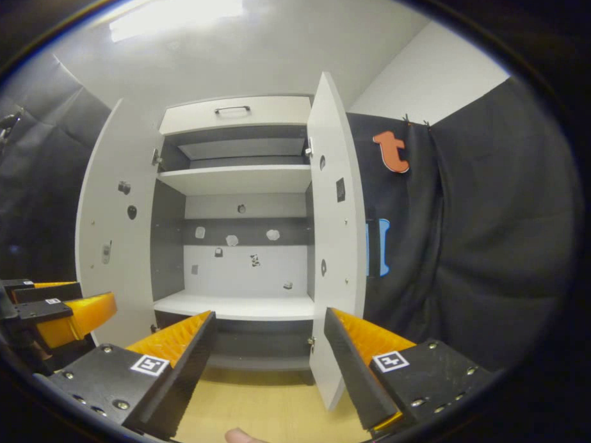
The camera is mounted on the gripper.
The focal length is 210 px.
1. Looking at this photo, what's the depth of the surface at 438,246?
90.9 centimetres
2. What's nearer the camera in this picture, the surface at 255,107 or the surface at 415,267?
the surface at 255,107
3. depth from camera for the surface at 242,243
80.4 centimetres
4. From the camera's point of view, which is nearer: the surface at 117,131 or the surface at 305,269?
the surface at 117,131
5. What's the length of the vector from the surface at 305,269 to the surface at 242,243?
28.0 centimetres
